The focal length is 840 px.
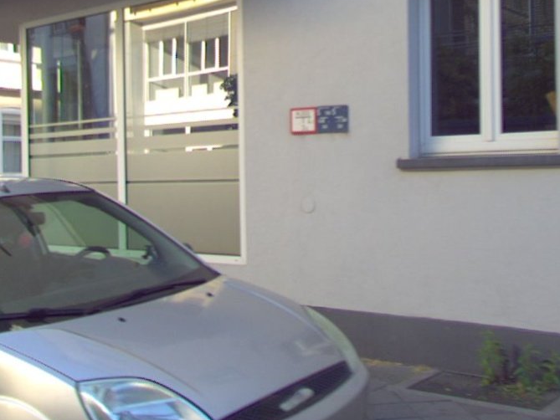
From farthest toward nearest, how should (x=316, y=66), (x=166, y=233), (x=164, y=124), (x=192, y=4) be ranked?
(x=192, y=4) > (x=164, y=124) > (x=316, y=66) > (x=166, y=233)

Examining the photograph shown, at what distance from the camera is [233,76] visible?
7159mm

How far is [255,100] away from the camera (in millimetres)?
6804

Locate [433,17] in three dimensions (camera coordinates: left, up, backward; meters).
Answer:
(-1.13, 1.38, -6.10)

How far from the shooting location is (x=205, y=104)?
294 inches

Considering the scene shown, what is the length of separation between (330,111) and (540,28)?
3.32 metres

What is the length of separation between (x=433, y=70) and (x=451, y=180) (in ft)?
2.77

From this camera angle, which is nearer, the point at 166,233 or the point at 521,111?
the point at 166,233

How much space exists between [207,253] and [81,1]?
184 inches

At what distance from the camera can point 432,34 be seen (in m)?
6.09

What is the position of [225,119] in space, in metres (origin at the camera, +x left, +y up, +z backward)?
(0.46, 0.76, -7.17)

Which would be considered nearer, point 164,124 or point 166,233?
point 166,233

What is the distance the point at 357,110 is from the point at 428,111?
52cm

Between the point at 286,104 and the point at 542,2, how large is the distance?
3542 millimetres

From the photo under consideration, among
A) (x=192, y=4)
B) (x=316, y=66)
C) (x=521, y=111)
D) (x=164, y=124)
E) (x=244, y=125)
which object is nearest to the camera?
(x=316, y=66)

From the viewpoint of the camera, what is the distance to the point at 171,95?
7691 millimetres

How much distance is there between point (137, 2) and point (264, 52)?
1.63 m

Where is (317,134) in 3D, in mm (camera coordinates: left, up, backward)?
(-300, 572, -6462)

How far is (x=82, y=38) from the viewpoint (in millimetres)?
9487

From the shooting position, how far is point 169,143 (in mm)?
7594

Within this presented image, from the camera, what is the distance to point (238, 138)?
7.09 m

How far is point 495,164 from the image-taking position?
18.4ft
